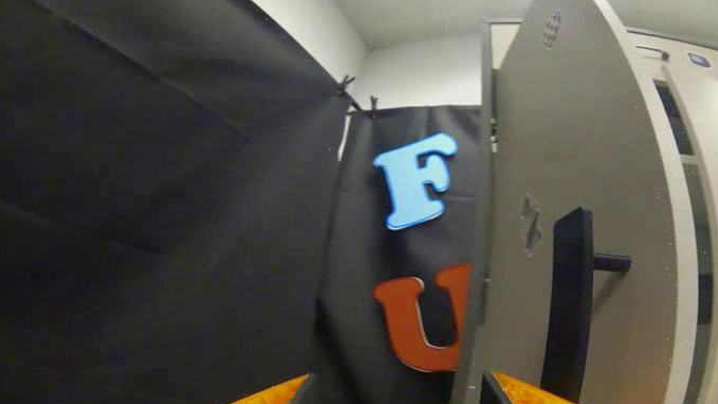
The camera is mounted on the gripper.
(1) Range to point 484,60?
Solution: Roughly 48.8 centimetres.
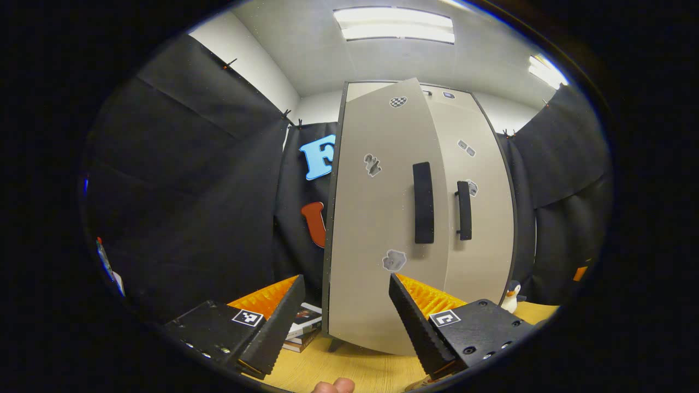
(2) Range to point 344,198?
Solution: Roughly 43.7 centimetres.
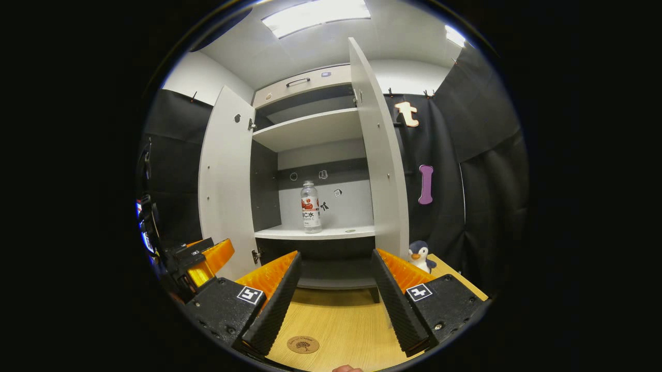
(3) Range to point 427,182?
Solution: Roughly 83.8 centimetres.
